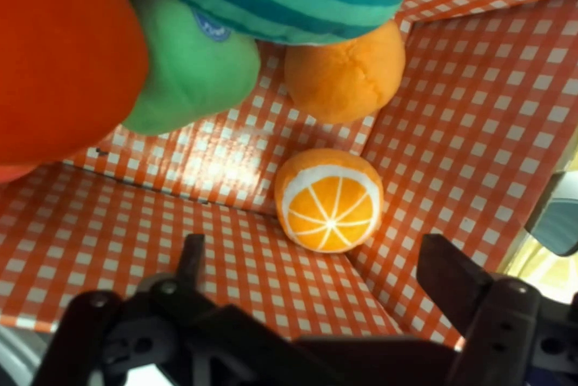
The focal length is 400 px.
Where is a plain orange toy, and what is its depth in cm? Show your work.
Pixel: (345, 76)
Endpoints: (288, 93), (405, 61)
Size in the image = sqrt((405 - 288)^2 + (93 - 61)^2) = 121 px
Physical size ≈ 5.5 cm
Distance = focal length * physical size / size in the image = 400 * 5.5 / 121 = 18.2 cm
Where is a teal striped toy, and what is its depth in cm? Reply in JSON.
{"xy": [307, 17], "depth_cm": 13.0}
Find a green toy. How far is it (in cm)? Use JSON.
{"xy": [199, 71], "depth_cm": 14.4}
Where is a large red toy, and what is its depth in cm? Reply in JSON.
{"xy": [11, 76], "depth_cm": 8.6}
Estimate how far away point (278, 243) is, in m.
0.22
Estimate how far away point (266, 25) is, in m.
0.13
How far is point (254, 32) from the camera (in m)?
0.14
